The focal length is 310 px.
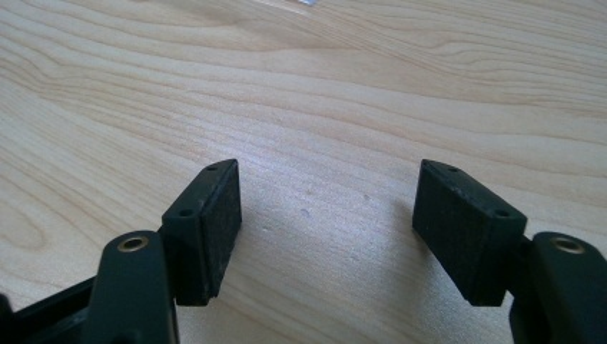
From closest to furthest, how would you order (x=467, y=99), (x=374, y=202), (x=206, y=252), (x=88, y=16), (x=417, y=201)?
(x=206, y=252) → (x=417, y=201) → (x=374, y=202) → (x=467, y=99) → (x=88, y=16)

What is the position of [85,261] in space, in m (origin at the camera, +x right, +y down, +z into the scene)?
(-0.074, 0.030, 0.105)

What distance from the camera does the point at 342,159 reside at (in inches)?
4.81

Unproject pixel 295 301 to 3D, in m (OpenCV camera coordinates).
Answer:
(-0.002, 0.041, 0.097)

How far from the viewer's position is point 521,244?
67mm

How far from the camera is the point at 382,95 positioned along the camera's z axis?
0.14 m

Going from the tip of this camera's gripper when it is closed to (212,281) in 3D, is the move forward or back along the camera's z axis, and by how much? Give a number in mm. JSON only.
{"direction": "back", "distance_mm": 43}

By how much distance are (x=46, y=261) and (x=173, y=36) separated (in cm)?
11.4

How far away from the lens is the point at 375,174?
11.9 centimetres

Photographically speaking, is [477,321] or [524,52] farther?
[524,52]

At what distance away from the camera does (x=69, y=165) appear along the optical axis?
0.403ft

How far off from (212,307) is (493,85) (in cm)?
14.6

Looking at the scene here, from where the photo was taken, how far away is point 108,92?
0.14 meters

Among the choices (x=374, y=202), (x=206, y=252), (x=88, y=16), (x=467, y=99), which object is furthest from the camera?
(x=88, y=16)

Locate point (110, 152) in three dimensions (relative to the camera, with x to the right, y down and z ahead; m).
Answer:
(-0.078, -0.008, 0.125)

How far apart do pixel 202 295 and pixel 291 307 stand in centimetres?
3.7

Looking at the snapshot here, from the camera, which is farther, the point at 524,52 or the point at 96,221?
the point at 524,52

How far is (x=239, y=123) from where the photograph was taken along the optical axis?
13.1cm

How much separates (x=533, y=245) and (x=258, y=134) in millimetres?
98

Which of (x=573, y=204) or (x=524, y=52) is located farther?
(x=524, y=52)

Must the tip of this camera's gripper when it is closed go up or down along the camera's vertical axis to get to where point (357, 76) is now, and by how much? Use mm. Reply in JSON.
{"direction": "up", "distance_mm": 50}

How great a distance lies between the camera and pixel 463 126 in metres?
0.13

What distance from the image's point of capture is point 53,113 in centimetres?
13.5

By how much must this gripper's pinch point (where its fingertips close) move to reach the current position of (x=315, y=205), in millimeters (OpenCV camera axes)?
(-4, 6, 1)

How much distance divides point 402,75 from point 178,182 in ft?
0.35

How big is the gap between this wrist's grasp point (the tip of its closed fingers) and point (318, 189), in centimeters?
0.5

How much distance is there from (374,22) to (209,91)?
9.1 cm
